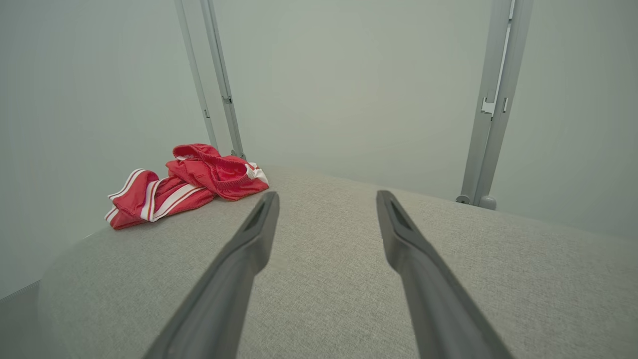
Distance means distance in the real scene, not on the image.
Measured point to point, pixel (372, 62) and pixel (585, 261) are 638 mm apart.
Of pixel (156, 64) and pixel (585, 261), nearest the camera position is pixel (585, 261).
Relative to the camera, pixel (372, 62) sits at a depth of 711 mm.
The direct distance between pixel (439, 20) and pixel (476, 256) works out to 567 mm.
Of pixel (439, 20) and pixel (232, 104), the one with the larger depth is pixel (232, 104).
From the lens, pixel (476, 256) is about 295 mm away.
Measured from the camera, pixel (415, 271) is 72 mm away.
